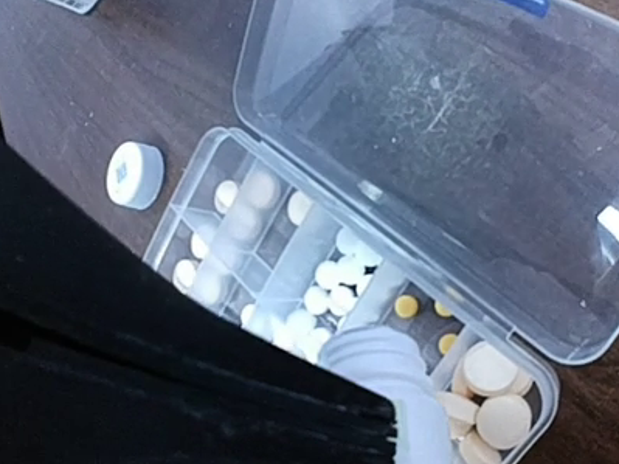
Operator: If you measured from the camera, would the spot at pixel column 598, row 146 or the spot at pixel column 297, row 225 be closer? Answer in a sentence.
Robot: The closer one is the spot at pixel column 598, row 146.
Operator: How much more depth does the spot at pixel column 259, row 48 have than the spot at pixel column 455, row 360? Answer in a sentence.
Robot: The spot at pixel column 259, row 48 sits 6.5 centimeters further back.
Operator: Could you estimate how far the spot at pixel column 546, row 301 is from the camera? Tell me briefly.
Robot: Around 11.4 centimeters.
Operator: Distance of the spot at pixel column 458, row 284 from the lens? Tell me briefly.
Robot: Roughly 12.7 centimeters.
Operator: Less than 5 centimeters from the camera: is that where the spot at pixel column 518, row 169 is? Write 1 for yes and 0 for no.
Robot: 0
Operator: How far is the spot at pixel column 455, row 360 to the spot at pixel column 259, row 48? Tell me briefly.
Robot: Roughly 12.7 centimeters.
Operator: So how far is the spot at pixel column 518, row 169 from the spot at pixel column 598, row 146? Tell me briefly.
Robot: Close to 2.1 centimeters.
